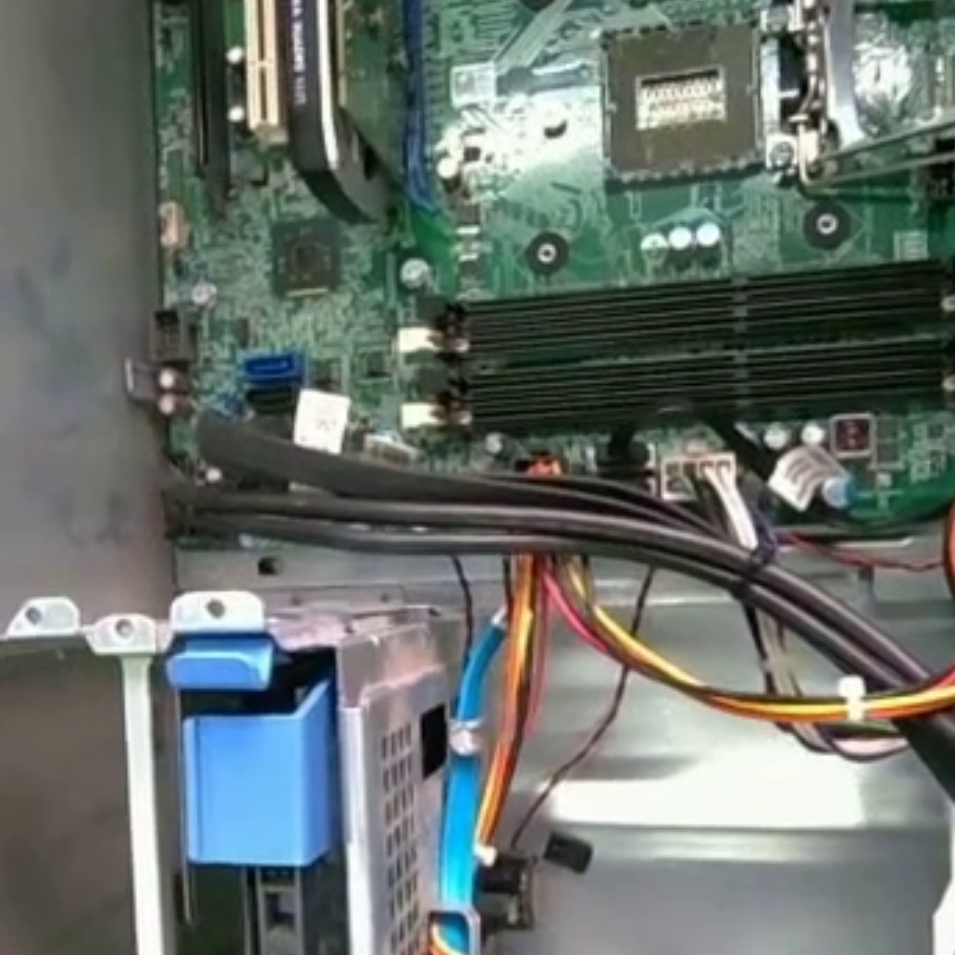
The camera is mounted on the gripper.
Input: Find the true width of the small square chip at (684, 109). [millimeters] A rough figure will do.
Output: About 40 millimetres.
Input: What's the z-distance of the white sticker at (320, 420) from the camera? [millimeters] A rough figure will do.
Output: Roughly 261 millimetres from the viewpoint.
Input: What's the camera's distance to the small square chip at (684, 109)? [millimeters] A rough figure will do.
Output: Maybe 300 millimetres.
